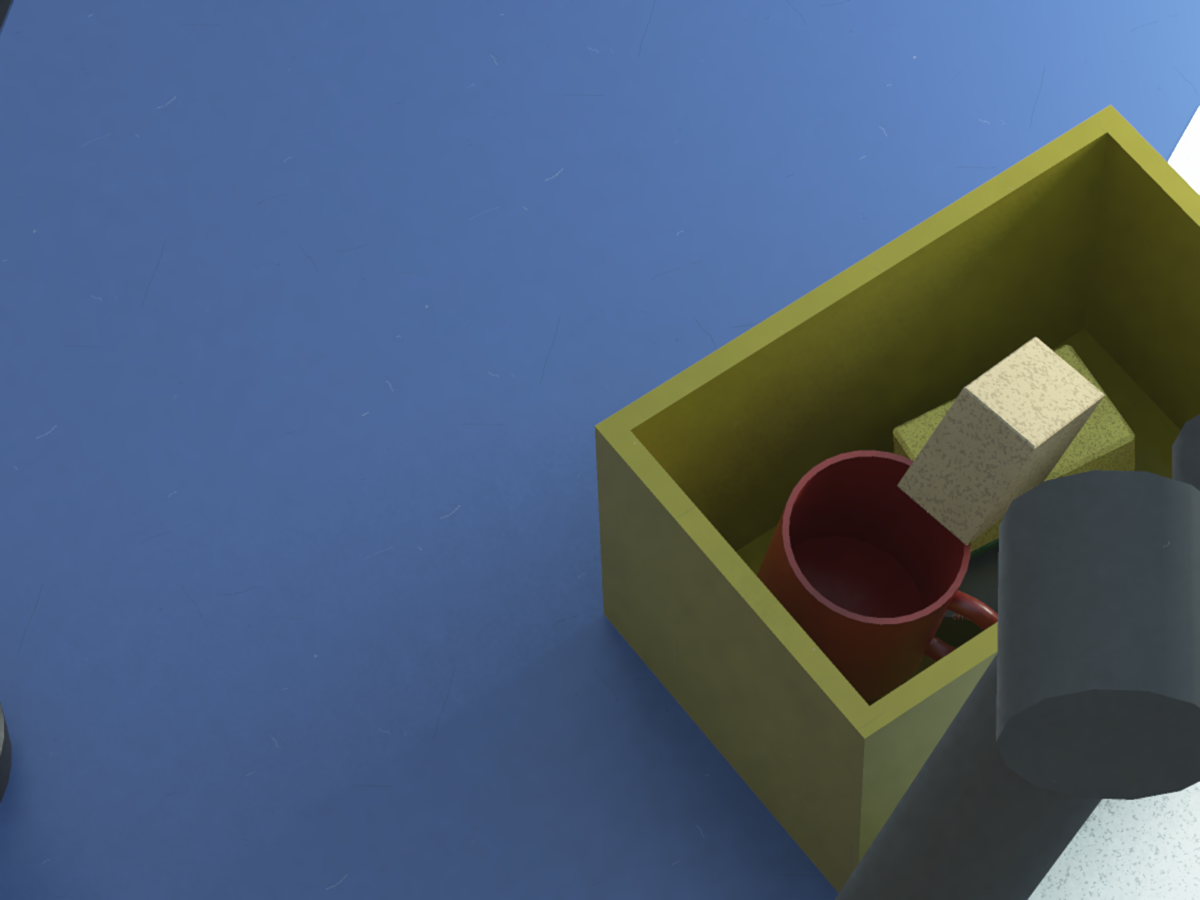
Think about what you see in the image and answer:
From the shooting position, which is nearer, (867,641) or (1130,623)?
(1130,623)

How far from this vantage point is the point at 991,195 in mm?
2146

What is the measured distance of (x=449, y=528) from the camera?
2.257 m

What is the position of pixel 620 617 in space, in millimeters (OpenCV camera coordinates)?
(10, 80, 2208)

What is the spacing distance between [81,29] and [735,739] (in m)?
0.559

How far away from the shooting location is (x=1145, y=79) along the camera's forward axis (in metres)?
2.391

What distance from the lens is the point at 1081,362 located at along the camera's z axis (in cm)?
221.3

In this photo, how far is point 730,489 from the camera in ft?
7.182

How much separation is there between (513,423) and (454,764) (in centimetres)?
19.3

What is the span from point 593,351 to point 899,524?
0.219m

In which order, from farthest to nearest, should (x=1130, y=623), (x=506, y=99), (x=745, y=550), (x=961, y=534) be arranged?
(x=506, y=99) > (x=745, y=550) > (x=961, y=534) > (x=1130, y=623)

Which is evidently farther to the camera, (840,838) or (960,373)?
(960,373)

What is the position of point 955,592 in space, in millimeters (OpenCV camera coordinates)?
(162, 65, 2099)

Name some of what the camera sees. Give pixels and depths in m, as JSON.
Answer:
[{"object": "mug", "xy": [868, 570], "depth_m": 2.190}]

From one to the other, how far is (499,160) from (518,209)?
0.107 feet

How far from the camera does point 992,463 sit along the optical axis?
2.066 m

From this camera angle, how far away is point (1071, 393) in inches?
82.44

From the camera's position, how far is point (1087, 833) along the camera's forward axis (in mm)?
2159
